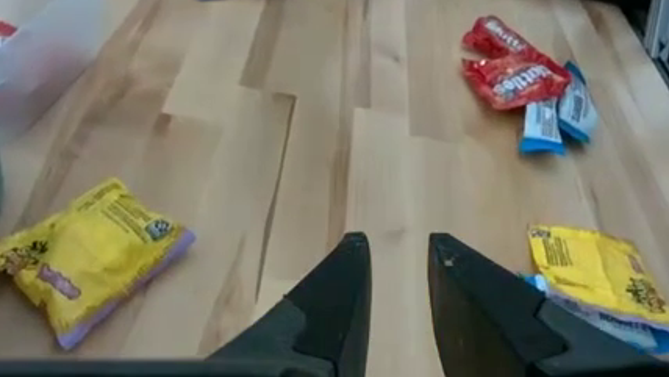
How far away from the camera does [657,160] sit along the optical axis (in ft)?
1.343

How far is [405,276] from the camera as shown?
0.294 m

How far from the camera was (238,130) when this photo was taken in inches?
13.55

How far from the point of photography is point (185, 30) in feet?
1.323

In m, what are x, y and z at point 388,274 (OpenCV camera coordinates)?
(0.031, 0.049, 0.293)

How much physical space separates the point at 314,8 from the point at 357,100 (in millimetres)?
128

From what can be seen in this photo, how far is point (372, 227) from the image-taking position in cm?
31.2

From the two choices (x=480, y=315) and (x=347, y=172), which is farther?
(x=347, y=172)

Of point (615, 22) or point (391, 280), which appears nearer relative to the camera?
point (391, 280)

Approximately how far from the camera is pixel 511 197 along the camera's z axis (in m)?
0.350

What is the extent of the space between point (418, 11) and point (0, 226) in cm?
39.1

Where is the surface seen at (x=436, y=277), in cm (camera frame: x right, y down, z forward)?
(1.9, 1.6, 9.4)

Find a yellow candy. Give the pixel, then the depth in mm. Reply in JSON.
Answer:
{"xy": [86, 260], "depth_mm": 245}

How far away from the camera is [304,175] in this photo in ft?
1.079

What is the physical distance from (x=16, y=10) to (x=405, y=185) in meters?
0.311

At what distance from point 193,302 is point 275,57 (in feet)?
0.711

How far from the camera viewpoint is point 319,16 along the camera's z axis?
0.453 meters

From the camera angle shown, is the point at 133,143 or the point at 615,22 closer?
the point at 133,143
